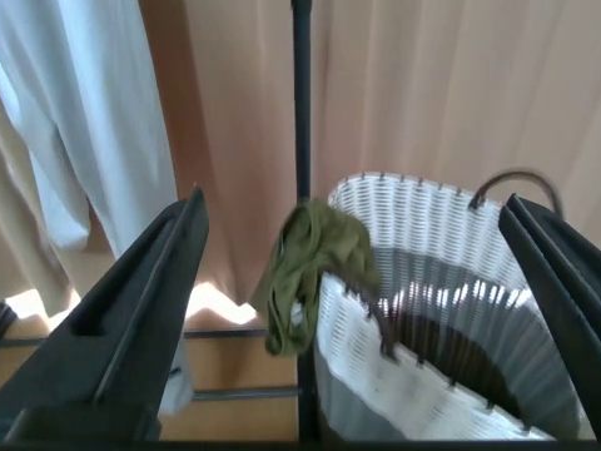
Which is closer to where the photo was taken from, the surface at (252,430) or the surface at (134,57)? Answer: surface at (134,57)
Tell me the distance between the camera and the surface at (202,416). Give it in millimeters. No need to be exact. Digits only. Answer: 810
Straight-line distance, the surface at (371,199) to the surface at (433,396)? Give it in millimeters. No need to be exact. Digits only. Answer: 437
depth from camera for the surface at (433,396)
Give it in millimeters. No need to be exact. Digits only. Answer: 393
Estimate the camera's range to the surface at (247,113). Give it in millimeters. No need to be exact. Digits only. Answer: 795
